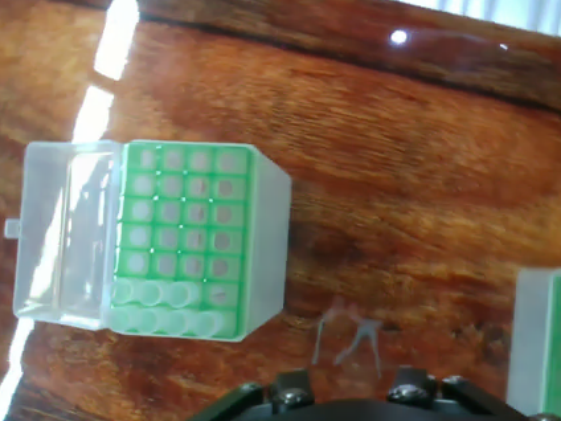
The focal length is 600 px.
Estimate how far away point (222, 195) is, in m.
0.379
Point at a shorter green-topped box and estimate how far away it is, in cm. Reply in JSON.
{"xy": [167, 262], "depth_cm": 37.7}
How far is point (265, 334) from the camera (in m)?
0.510
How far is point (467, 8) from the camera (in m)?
0.514
